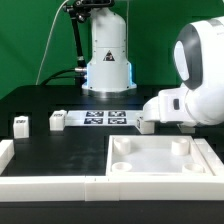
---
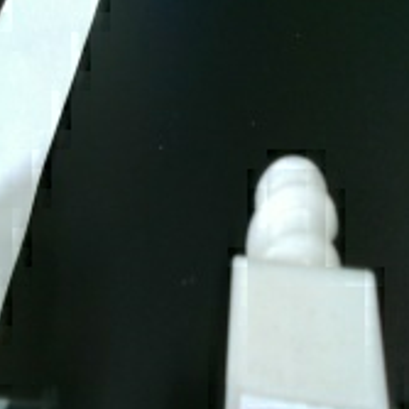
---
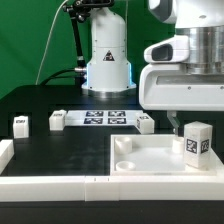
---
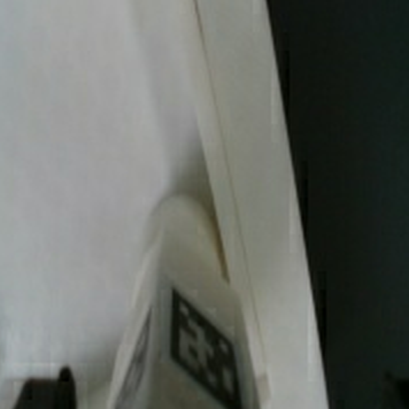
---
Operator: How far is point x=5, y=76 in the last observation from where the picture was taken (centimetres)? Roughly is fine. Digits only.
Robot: 13
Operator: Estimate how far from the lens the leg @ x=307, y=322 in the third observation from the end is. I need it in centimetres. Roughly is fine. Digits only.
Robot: 9
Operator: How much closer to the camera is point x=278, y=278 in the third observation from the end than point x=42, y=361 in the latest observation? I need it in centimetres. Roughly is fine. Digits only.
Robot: 6
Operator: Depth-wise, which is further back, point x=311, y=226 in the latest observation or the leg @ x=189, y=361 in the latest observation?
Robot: point x=311, y=226 in the latest observation
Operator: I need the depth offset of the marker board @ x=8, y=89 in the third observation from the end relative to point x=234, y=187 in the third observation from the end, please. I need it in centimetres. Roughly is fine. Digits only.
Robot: 3
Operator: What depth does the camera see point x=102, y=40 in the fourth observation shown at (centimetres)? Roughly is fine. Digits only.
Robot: 13
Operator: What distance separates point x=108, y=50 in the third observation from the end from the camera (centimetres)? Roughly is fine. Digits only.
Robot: 18
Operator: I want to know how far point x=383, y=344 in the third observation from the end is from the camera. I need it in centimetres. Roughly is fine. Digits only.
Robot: 12
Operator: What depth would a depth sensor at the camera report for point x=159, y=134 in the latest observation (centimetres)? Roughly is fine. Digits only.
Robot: 14
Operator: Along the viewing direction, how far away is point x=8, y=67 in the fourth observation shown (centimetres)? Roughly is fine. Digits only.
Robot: 13
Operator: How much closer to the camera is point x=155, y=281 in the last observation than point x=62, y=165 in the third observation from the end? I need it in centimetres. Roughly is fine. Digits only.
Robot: 6
